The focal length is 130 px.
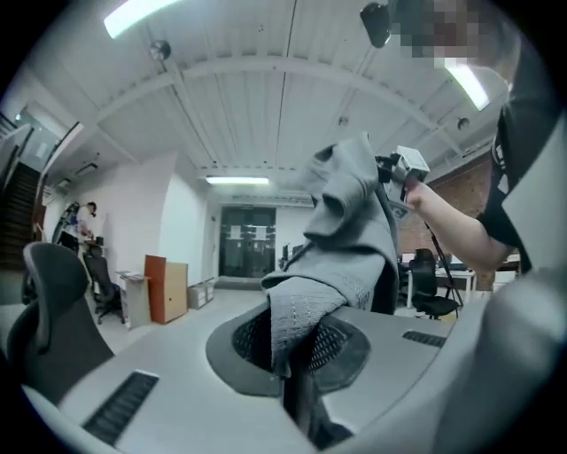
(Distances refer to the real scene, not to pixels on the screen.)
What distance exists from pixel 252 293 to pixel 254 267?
1026 millimetres

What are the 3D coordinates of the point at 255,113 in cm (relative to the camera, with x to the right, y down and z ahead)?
(-35.8, -154.8, 145.7)

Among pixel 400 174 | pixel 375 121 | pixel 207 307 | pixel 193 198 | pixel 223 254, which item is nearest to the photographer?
pixel 400 174

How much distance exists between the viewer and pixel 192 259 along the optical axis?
2623 mm

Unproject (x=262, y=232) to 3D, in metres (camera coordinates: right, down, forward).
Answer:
(-0.662, 0.127, 4.487)

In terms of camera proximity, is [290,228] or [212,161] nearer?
[212,161]

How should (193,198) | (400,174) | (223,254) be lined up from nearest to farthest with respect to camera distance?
(400,174) → (193,198) → (223,254)

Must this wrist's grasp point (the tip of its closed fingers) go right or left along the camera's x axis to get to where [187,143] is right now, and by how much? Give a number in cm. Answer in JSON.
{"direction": "left", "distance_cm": 166.6}

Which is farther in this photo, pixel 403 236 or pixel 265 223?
pixel 265 223

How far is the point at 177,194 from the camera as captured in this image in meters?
2.045

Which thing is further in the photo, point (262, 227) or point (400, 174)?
point (262, 227)

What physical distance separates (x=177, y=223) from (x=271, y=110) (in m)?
2.414

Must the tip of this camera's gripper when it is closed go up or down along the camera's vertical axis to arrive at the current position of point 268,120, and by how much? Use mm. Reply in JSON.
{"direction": "up", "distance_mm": 1579}

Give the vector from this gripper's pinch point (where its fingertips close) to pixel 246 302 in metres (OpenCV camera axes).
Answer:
(-0.812, 1.620, 2.652)

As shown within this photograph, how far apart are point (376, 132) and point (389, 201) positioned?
233.7 cm

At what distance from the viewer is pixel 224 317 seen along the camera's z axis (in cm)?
196.3

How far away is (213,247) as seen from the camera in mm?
3806

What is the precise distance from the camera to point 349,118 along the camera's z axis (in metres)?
1.424

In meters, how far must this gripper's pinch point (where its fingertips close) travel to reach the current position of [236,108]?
2.126

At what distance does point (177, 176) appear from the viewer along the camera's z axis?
6.488 ft

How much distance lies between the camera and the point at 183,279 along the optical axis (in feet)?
6.566

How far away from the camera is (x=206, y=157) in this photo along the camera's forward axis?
2267 millimetres

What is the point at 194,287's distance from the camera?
228.5 centimetres

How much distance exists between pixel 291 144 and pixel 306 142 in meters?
0.270

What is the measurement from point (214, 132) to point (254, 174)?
118.7 centimetres

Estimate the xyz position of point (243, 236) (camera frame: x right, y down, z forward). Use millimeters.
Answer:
(-1316, 247, 4409)

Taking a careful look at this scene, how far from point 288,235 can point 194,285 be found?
3.083m
